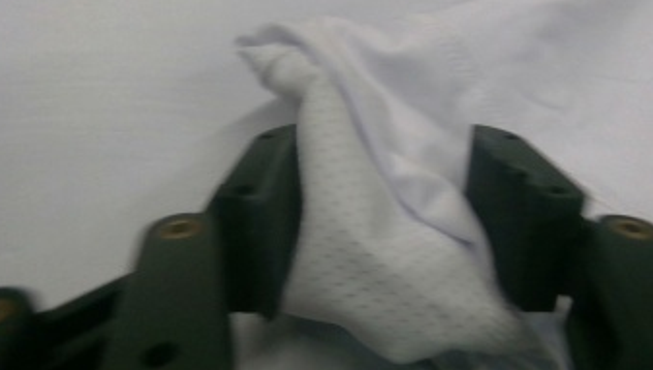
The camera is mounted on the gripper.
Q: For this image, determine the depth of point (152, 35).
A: Roughly 5.1 inches.
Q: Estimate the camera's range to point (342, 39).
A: Roughly 3.6 inches.
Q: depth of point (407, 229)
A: Roughly 3.0 inches.
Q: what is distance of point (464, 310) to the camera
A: Roughly 2.8 inches.
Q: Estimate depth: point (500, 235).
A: Roughly 2.9 inches.
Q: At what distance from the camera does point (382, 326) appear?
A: Roughly 2.8 inches.
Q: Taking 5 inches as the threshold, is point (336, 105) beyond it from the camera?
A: No.
